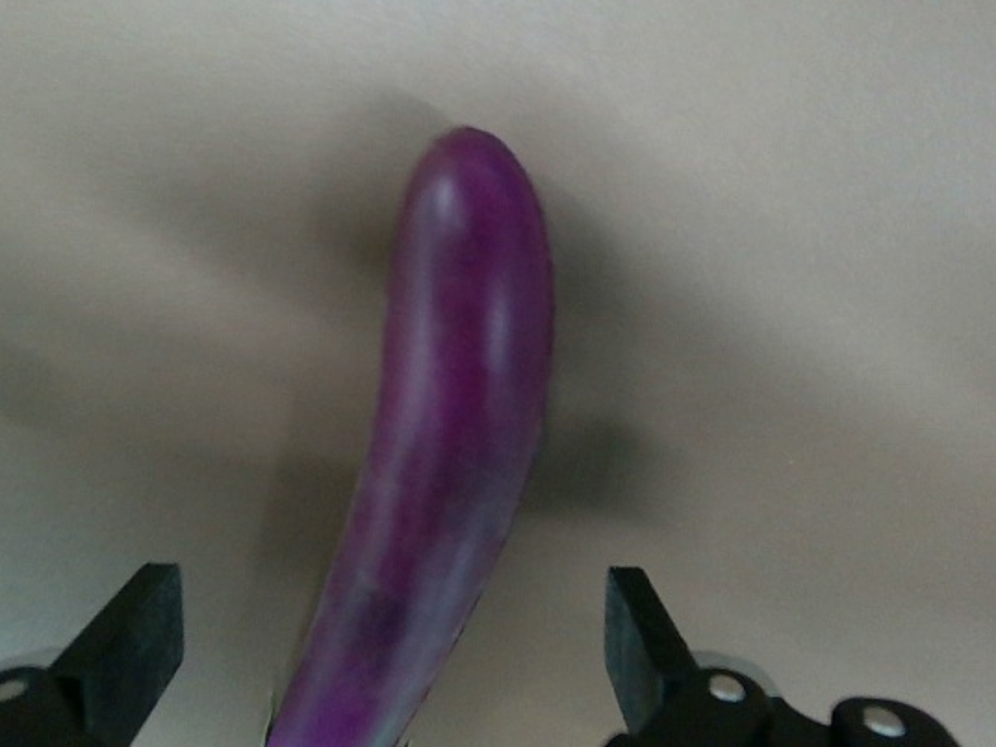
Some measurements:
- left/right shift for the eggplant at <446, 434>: right: 11 mm
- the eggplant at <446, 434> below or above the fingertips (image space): above
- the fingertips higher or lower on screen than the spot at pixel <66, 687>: higher
